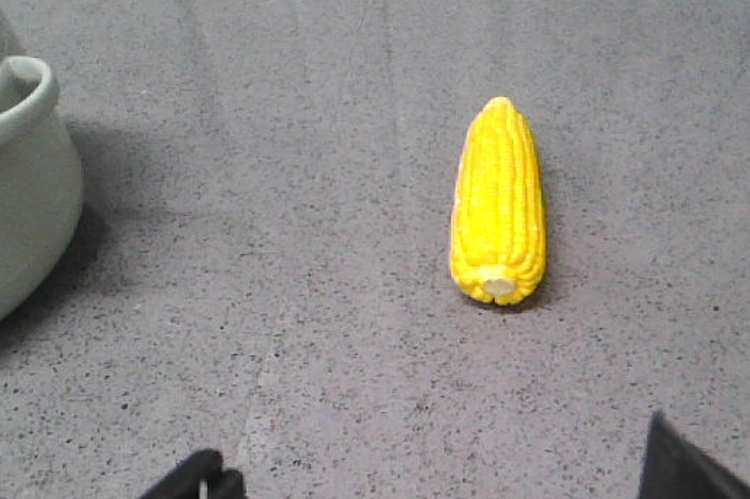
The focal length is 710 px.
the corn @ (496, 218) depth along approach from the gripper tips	26.9 cm
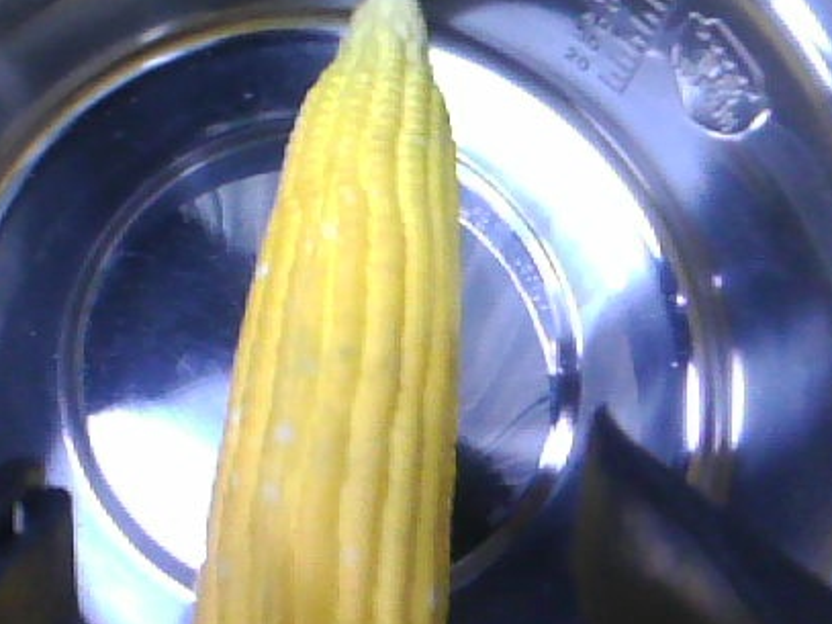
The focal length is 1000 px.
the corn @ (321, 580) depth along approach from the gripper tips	3.9 cm
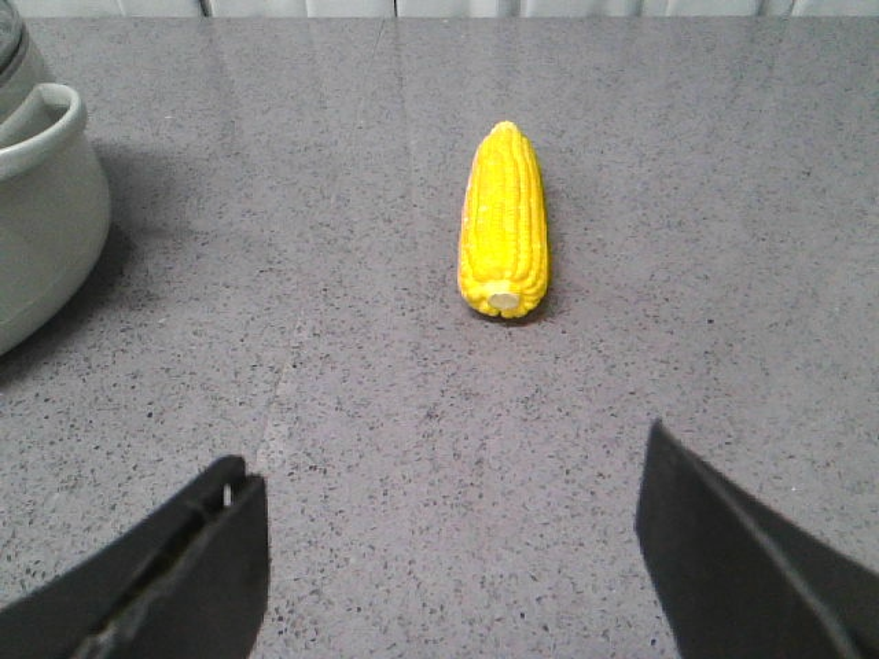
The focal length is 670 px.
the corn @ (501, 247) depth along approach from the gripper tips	26.0 cm
